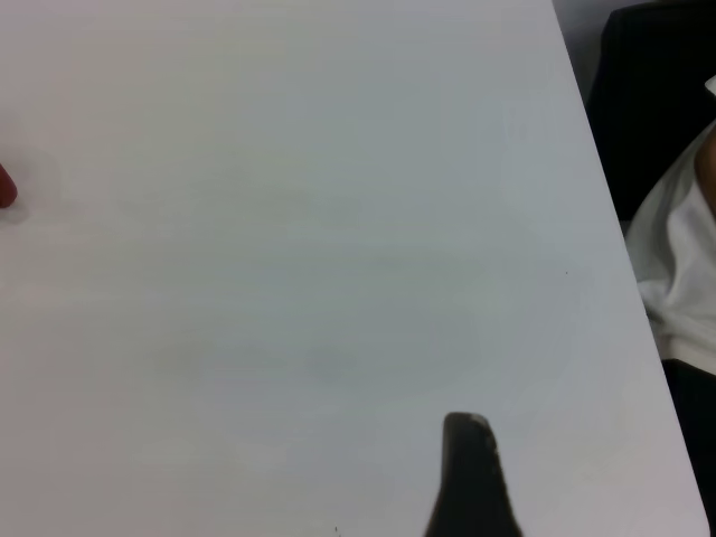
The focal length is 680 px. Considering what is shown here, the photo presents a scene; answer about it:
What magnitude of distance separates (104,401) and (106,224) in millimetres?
146

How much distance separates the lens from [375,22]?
67.8 cm

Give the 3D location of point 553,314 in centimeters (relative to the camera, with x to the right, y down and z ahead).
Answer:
(15.5, 3.1, 52.8)

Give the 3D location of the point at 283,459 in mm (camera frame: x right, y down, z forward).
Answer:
(-46, 124, 457)

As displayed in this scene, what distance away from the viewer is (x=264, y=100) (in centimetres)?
61.7

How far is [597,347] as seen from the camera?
20.33 inches

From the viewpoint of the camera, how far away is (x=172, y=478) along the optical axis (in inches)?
17.57

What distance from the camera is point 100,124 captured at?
587mm

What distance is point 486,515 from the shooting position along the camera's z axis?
0.092 meters

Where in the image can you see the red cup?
(6, 186)

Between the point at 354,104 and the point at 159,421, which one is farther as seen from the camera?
the point at 354,104

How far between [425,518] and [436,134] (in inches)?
13.00

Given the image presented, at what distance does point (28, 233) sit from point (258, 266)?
179 mm

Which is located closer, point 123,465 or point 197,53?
point 123,465

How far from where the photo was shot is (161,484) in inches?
17.47

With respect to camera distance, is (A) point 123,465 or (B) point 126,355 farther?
(B) point 126,355

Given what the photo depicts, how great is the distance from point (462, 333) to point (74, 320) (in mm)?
285

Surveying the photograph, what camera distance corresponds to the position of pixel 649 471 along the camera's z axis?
471mm
